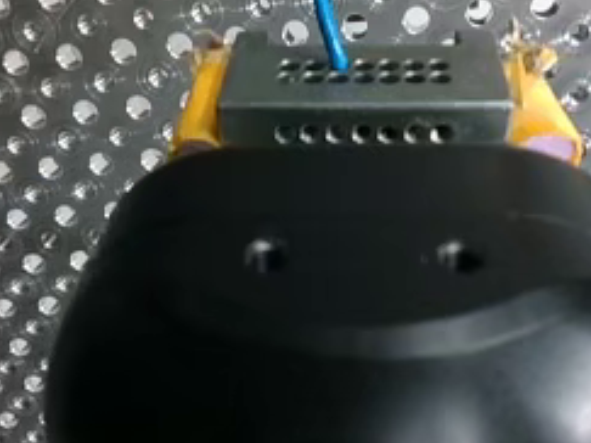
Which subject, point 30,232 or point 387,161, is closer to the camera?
point 387,161

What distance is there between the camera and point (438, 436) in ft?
0.198

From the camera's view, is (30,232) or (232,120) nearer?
(232,120)

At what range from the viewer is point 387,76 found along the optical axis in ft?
0.352

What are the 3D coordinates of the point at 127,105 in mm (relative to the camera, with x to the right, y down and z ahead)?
(-59, -41, 262)

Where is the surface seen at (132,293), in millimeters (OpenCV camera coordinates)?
(-16, 7, 71)

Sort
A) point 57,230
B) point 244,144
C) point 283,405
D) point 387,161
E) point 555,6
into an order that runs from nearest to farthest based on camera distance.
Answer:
1. point 283,405
2. point 387,161
3. point 244,144
4. point 555,6
5. point 57,230

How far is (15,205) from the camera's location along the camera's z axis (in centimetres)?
28.5

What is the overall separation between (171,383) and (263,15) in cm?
19.4

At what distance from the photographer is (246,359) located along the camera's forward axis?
64mm

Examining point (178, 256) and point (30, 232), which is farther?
point (30, 232)

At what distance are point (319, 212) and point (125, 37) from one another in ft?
0.640

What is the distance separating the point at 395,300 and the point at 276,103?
45mm

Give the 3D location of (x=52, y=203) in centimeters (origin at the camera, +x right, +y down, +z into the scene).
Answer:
(-9.2, -0.7, 28.2)

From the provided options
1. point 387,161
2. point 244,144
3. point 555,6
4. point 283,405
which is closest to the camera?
point 283,405

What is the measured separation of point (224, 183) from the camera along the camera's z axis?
82 mm

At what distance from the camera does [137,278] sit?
72mm

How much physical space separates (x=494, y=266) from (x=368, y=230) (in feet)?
0.043

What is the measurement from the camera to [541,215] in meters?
0.075

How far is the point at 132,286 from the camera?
0.071 m

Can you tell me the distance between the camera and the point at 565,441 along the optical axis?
2.46 inches

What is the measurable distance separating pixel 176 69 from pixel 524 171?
0.623 ft
